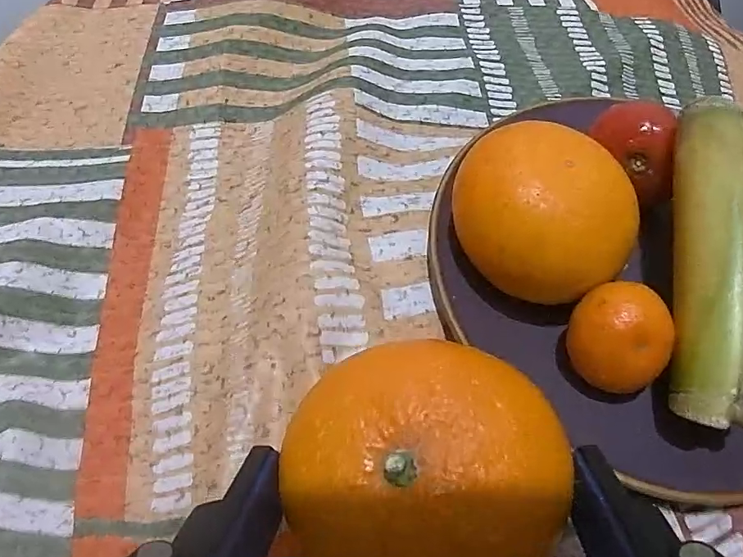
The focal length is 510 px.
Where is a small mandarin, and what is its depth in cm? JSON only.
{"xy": [620, 337], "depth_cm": 13.8}
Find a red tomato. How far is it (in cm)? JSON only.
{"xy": [636, 149], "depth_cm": 17.1}
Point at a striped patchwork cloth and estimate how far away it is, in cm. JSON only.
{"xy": [182, 206], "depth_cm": 19.9}
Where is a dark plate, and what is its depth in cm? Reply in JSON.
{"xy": [739, 468], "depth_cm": 13.0}
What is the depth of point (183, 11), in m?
0.239
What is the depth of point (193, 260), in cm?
18.4
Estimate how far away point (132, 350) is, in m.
0.163
